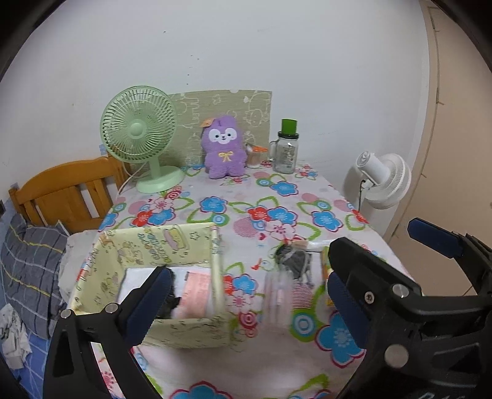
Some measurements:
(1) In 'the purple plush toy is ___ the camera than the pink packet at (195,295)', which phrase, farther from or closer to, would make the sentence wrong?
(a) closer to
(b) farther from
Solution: a
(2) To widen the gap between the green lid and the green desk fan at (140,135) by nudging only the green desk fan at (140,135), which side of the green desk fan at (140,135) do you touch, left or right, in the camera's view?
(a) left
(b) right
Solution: b
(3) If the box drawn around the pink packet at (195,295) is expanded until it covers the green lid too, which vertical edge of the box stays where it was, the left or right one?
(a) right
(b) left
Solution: b
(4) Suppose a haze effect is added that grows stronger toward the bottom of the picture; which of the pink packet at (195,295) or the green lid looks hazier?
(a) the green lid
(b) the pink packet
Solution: b
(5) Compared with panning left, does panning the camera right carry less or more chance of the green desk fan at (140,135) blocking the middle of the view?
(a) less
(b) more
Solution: a
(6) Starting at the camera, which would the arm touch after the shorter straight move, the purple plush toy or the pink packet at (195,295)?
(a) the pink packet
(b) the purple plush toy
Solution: a
